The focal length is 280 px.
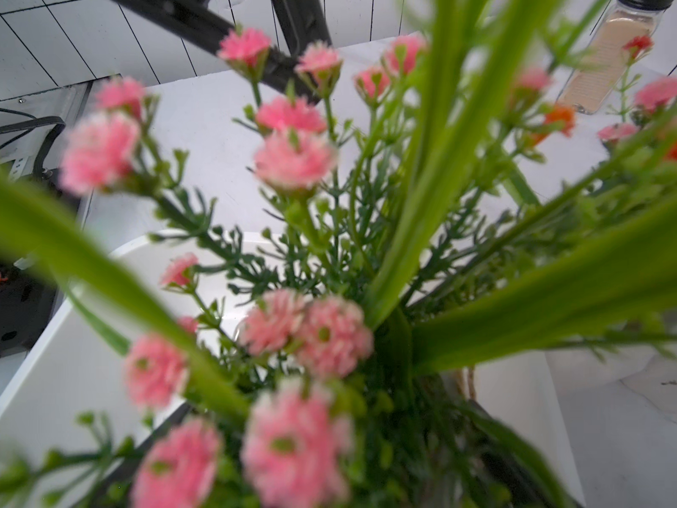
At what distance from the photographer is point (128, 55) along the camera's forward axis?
41.7cm

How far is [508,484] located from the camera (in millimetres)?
64

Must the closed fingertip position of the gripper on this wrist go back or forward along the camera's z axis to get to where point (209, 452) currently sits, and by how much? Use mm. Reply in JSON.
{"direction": "back", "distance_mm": 46}

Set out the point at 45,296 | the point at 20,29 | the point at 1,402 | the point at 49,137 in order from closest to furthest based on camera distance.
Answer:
the point at 1,402
the point at 45,296
the point at 49,137
the point at 20,29

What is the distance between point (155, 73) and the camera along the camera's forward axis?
44.2 cm

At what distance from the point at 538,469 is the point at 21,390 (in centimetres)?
20.8

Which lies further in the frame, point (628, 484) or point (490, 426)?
point (628, 484)

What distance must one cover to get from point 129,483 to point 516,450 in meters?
0.082

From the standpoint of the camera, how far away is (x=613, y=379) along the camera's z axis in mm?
194

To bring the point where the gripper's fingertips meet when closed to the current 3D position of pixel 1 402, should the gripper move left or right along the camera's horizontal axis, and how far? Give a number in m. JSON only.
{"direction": "left", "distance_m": 0.154}

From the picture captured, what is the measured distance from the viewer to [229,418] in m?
0.053

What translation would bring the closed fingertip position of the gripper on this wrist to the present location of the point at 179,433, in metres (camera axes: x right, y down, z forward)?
(-0.026, -0.020, -0.045)

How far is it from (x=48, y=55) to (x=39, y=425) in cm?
49.9

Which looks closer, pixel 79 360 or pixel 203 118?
pixel 79 360

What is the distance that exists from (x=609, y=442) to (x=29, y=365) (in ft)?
1.055

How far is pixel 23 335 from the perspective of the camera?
0.210 meters

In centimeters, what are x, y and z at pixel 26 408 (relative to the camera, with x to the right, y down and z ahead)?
(-15.1, 7.0, 13.2)

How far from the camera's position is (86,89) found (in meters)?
0.415

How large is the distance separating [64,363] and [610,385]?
329 mm

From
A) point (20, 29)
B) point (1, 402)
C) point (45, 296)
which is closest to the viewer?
point (1, 402)

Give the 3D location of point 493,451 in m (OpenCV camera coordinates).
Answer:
(0.037, 0.044, 0.070)

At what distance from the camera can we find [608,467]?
0.556 feet

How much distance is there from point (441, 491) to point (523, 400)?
0.296ft

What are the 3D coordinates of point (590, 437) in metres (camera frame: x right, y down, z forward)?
(0.152, 0.103, 0.177)

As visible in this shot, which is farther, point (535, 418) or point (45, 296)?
point (45, 296)

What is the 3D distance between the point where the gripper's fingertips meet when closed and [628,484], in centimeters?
19.2

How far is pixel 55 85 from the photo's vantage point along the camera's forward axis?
16.23 inches
